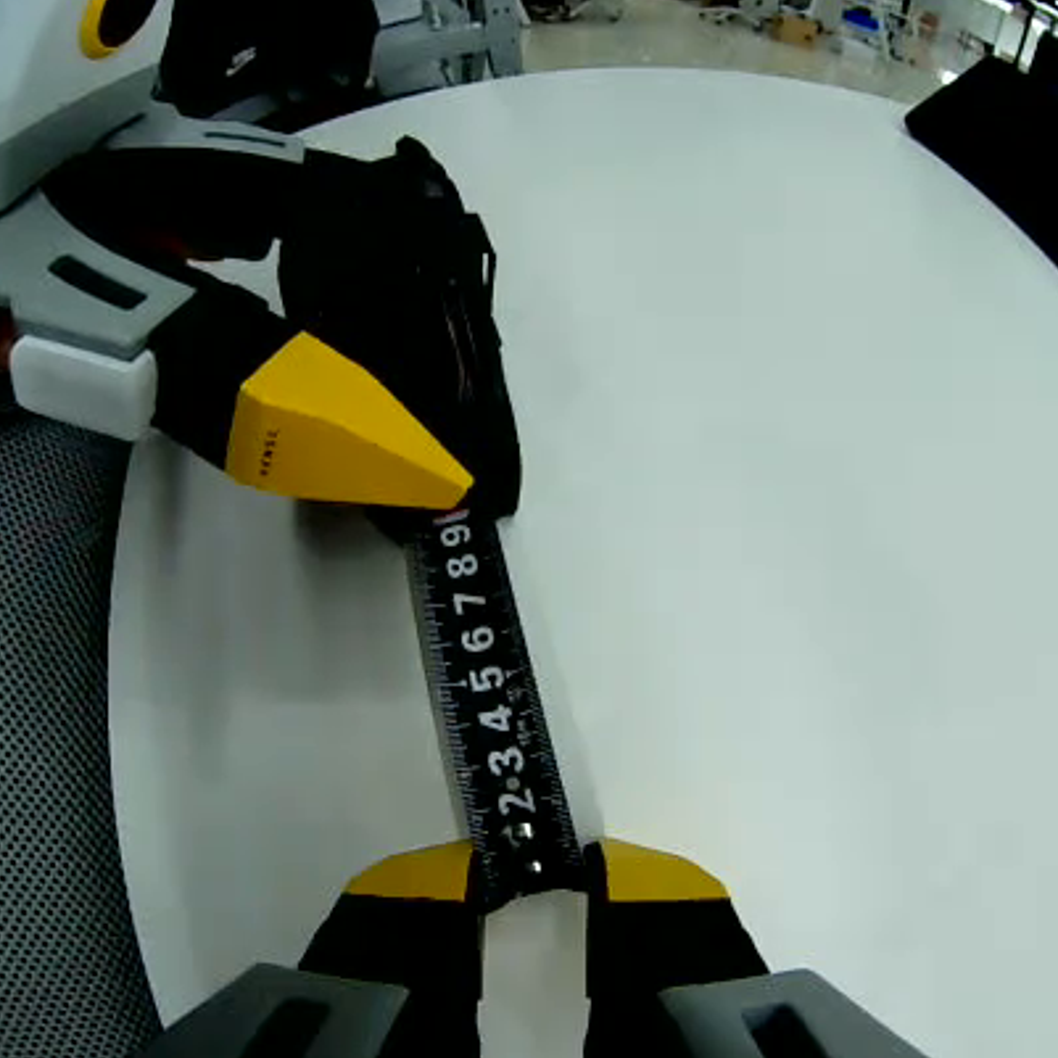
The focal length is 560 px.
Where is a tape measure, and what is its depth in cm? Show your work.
Location: (486, 700)
Edge pixels: (436, 720), (536, 695)
Apparent size = sqrt((536 - 436)^2 + (720 - 695)^2) = 103 px
Physical size: about 2.2 cm
Depth = focal length * physical size / apparent size = 560 * 2.2 / 103 = 12.0 cm
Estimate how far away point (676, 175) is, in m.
0.231
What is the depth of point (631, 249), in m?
0.206
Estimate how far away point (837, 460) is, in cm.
16.3
